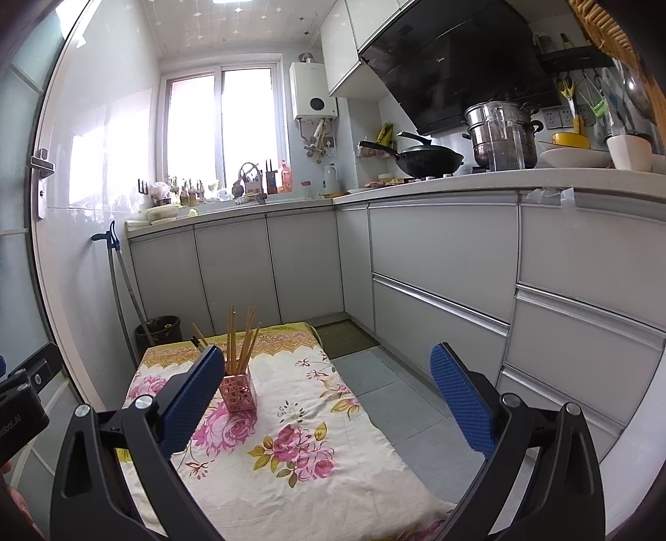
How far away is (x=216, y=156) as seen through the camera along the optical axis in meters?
1.761

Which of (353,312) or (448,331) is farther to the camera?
(353,312)

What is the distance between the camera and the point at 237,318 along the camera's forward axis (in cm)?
139.1

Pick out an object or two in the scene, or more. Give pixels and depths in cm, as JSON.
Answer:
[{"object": "wok", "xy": [428, 160], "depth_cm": 96.9}, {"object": "floral cloth", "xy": [291, 441], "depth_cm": 40.7}, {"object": "pink perforated holder", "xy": [238, 392], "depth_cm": 48.5}, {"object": "steel pot", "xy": [478, 136], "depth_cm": 67.1}]

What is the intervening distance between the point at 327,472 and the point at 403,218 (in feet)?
2.667

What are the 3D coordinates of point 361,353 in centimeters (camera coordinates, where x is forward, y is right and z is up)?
(127.6, 17.3, -40.2)

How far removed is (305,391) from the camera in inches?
21.97

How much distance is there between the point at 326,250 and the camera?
150.2 cm

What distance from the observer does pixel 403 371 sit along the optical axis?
106.7 cm

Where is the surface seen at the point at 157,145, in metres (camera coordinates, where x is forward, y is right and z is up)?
(1.538, -1.386, 1.050)

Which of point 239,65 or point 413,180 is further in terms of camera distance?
point 239,65

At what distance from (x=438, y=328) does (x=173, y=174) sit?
2.081 m

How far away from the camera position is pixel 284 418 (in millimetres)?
473

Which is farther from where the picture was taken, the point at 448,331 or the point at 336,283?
the point at 336,283

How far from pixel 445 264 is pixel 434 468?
0.628m

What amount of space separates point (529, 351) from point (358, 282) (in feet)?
3.177

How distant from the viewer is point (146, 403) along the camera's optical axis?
0.198ft

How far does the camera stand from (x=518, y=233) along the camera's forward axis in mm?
463
